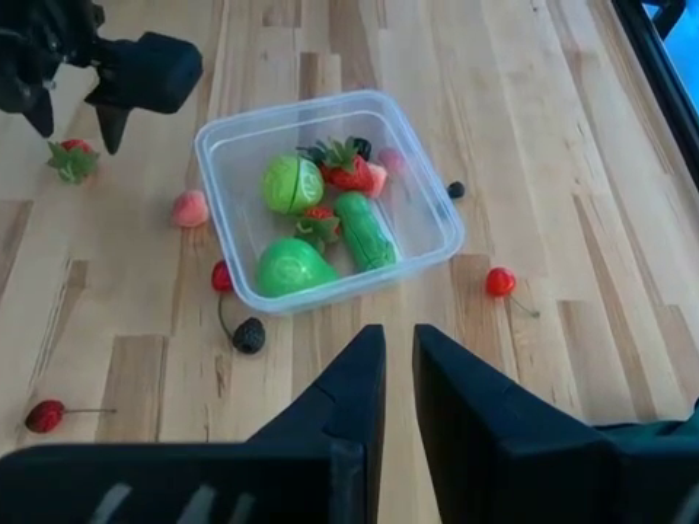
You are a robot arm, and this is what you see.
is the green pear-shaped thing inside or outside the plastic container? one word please inside
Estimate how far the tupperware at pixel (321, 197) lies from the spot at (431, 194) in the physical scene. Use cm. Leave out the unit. 9.4
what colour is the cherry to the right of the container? bright red
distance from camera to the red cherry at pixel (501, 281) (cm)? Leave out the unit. 38.6
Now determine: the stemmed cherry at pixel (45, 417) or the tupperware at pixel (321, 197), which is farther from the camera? tupperware
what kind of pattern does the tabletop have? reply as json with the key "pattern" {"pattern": "wood grain planks"}
